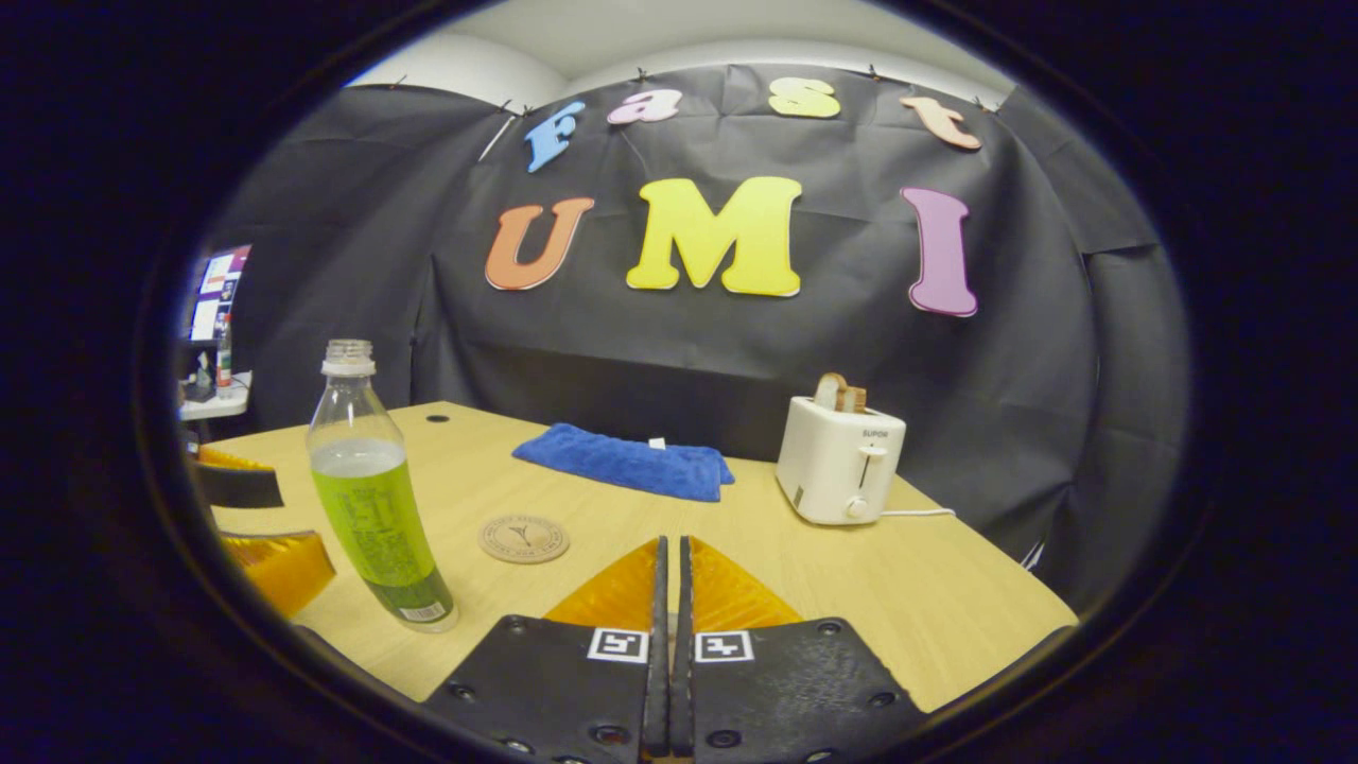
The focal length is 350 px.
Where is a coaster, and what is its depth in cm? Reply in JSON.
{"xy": [523, 538], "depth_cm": 29.6}
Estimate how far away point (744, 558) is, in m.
0.322
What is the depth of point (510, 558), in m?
0.258
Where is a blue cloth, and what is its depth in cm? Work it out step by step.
Location: (626, 462)
Opposite edges: (522, 444), (734, 479)
Span in pixels = √((734 - 522)² + (479 - 444)²) = 215 px
Actual span ≈ 36.3 cm
Depth = focal length × actual span / span in pixels = 350 × 36.3 / 215 = 59.1 cm
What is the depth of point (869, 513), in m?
0.394
